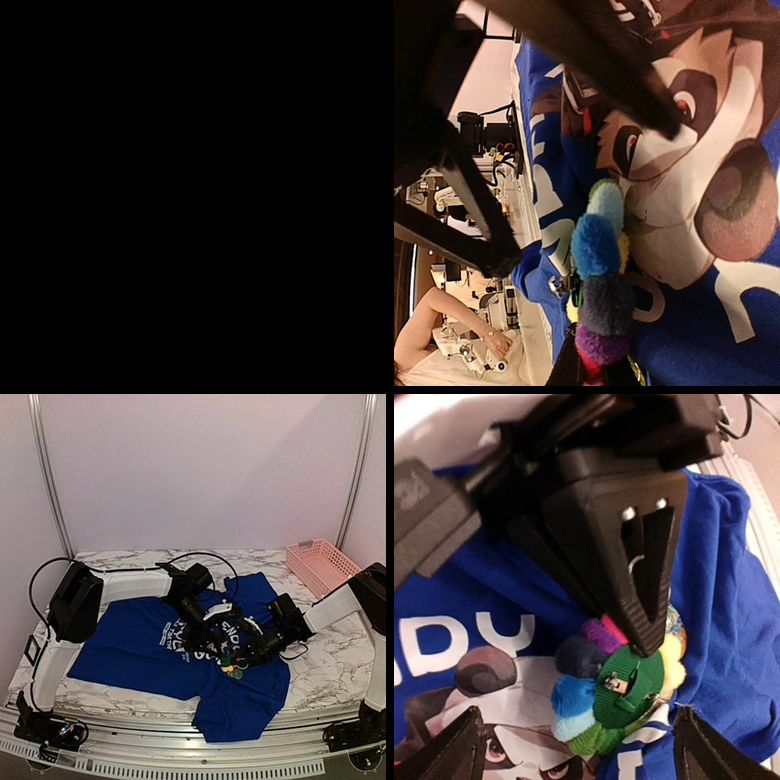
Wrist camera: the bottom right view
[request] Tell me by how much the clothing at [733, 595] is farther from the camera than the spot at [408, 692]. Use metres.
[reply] 0.064 m more distance.
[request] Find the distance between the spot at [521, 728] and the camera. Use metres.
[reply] 0.109 m or so.
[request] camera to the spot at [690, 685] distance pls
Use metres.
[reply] Looks like 0.132 m.
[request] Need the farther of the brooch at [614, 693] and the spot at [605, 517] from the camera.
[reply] The brooch at [614, 693], by depth.
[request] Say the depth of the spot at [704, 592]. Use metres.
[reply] The depth is 0.150 m.
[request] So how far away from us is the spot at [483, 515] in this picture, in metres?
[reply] The camera is 0.105 m from the spot at [483, 515].
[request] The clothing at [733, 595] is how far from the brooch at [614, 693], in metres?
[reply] That's roughly 0.103 m.
